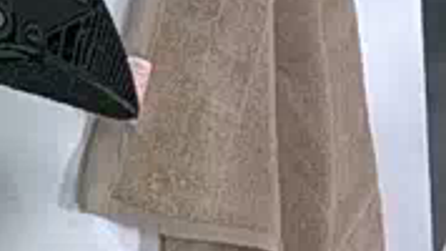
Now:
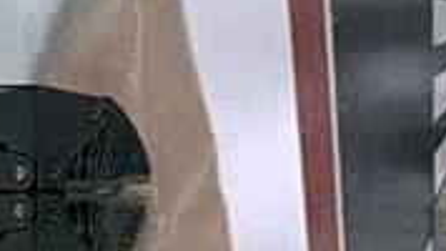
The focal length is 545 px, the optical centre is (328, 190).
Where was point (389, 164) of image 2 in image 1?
out of view
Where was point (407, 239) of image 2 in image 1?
out of view
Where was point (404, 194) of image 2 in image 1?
out of view
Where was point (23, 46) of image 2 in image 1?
out of view
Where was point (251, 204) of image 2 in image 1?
[377, 9]
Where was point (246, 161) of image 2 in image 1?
out of view
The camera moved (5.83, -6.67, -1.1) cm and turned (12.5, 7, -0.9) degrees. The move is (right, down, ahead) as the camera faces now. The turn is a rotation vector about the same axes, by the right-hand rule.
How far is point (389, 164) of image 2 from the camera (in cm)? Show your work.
In image 1: out of view, so can't triangulate
Estimated depth ≈ 456.3 cm
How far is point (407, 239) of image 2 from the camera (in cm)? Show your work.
In image 1: out of view, so can't triangulate
Estimated depth ≈ 538.7 cm
